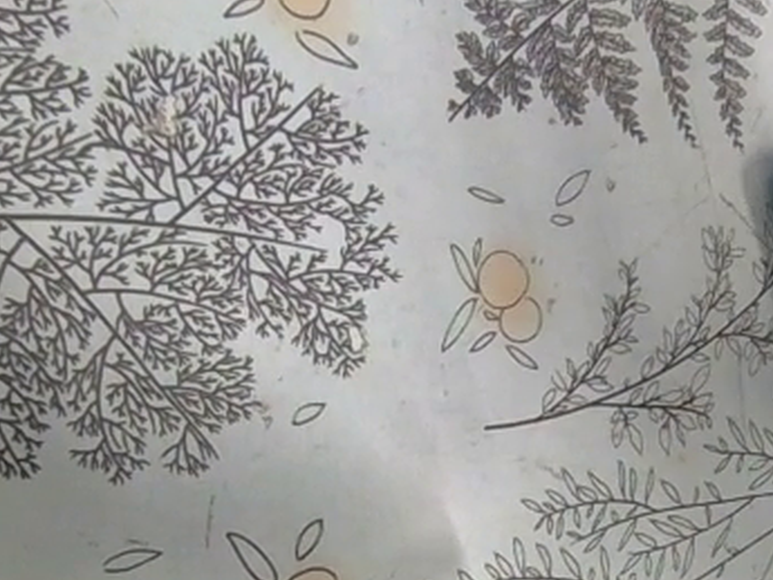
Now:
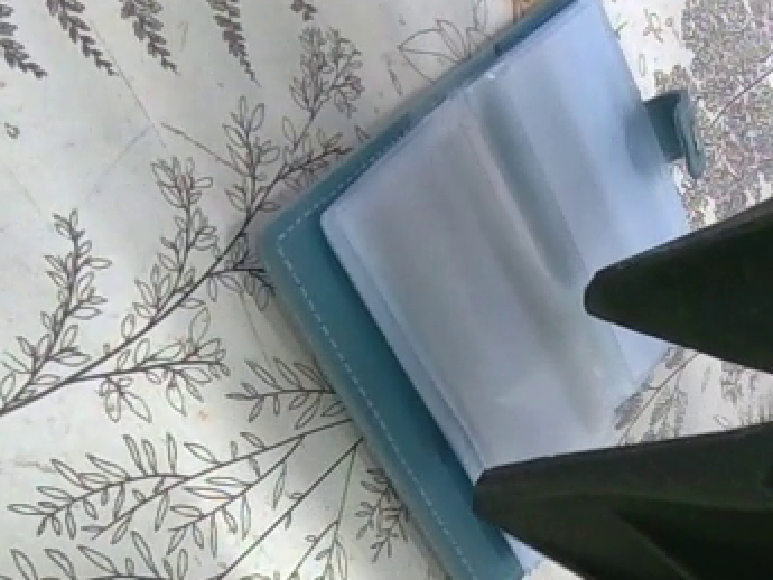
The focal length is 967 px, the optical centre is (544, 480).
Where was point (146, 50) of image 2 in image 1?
[725, 129]
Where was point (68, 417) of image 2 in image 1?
[583, 435]
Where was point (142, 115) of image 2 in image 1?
[707, 185]
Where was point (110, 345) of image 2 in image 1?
[630, 381]
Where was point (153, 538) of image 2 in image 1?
[614, 557]
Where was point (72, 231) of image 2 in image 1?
[629, 277]
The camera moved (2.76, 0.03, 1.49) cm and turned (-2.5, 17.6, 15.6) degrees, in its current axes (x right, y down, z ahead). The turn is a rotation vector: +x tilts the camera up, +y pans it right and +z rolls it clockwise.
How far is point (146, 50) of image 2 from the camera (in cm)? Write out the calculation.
Same point in image 1: (725, 129)
Lens distortion: small
With the camera's turn undone = (725, 129) rotated by (2.5, -17.6, -15.6) degrees = (320, 83)
Disparity in x = 320 − 146 = 174 px
Pixels from centre = 320 − 544 = -224 px
Depth = (focal length × move right − pixels from centre × move ahead) / disparity = (967 × 2.76 − (-224) × 1.49) / 174 = (2668.92 − (-333.76)) / 174 = 3002.68 / 174 = 17.3 cm
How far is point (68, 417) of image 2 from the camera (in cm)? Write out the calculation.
Same point in image 1: (583, 435)
Lens distortion: small
With the camera's turn undone = (583, 435) rotated by (2.5, -17.6, -15.6) degrees = (263, 423)
Disparity in x = 263 − 68 = 195 px
Pixels from centre = 263 − 544 = -281 px
Depth = (focal length × move right − pixels from centre × move ahead) / disparity = (967 × 2.76 − (-281) × 1.49) / 195 = (2668.92 − (-418.69)) / 195 = 3087.61 / 195 = 15.8 cm
